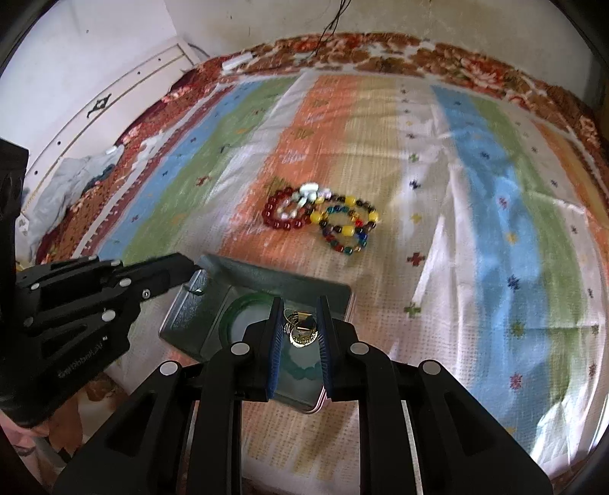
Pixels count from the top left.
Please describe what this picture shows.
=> A black gripper holds a small shiny metallic item above a tray, while several beaded bracelets lie nearby on a fabric-covered surface and another black gripper is visible at the left.
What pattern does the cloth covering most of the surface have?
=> Multicoloured stripes with small scattered motifs
Which is at a greater distance from the camera, the shallow metal tin located at [213, 301] or pixel [198, 86]?
=> pixel [198, 86]
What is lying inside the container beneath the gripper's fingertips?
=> It is a green ring-shaped item resembling a bracelet.
